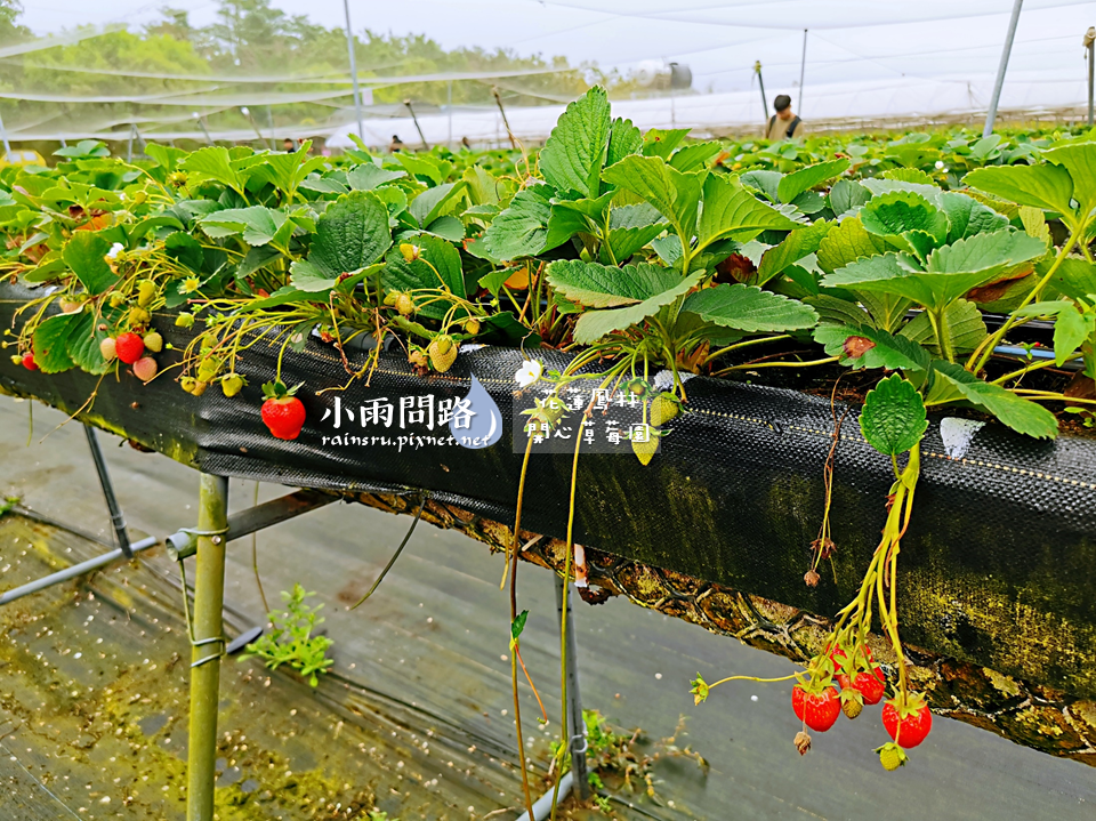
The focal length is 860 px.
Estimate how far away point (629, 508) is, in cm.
71.5
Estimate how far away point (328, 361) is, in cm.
86.7
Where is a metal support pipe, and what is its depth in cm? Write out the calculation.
Pixel: (574, 701)
Edges: (558, 576), (583, 799)
Apparent span = √((583 − 558)² + (799 − 576)²) = 224 px
Actual span ≈ 32.7 cm
Depth = focal length × actual span ÷ apparent span = 860 × 32.7 ÷ 224 = 125.5 cm
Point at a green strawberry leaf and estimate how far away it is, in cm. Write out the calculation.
Pixel: (941, 268)
Edges: (822, 284), (1044, 250)
Apparent span = √((1044 − 822)² + (284 − 250)²) = 225 px
Actual span ≈ 13.9 cm
Depth = focal length × actual span ÷ apparent span = 860 × 13.9 ÷ 225 = 53.1 cm
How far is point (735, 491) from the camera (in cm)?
65.7
